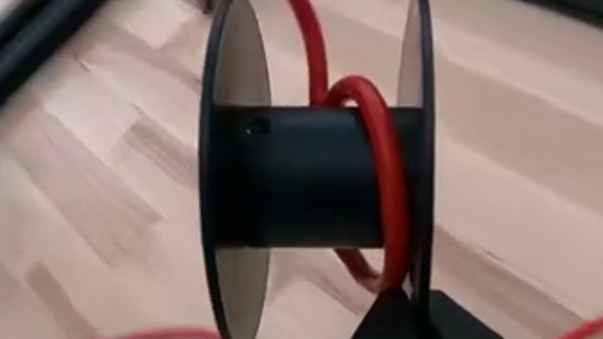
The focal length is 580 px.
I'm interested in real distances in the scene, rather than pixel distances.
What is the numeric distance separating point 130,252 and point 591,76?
0.278m

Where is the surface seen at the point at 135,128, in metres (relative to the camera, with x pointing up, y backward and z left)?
(0.028, -0.417, 0.113)

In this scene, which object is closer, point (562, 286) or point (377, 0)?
point (562, 286)

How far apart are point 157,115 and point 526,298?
27.6cm

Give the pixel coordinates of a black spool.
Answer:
[307, 174]

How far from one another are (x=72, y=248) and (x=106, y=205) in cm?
3.4

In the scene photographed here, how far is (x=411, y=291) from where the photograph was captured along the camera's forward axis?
0.101 meters

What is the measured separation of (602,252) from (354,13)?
0.223 metres

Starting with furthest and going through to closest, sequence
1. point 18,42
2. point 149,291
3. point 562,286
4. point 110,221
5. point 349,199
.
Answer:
point 18,42 > point 110,221 > point 149,291 > point 562,286 > point 349,199

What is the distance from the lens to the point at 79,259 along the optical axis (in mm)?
371

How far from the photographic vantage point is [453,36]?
1.125 ft

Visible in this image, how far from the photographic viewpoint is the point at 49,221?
0.402 meters

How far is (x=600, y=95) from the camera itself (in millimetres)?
283

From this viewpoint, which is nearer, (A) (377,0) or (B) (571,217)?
(B) (571,217)

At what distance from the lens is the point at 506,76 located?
312mm

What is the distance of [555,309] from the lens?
0.237 meters

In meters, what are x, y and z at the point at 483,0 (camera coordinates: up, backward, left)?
(0.101, -0.348, -0.110)

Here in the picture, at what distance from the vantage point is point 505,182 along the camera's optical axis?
0.916 feet
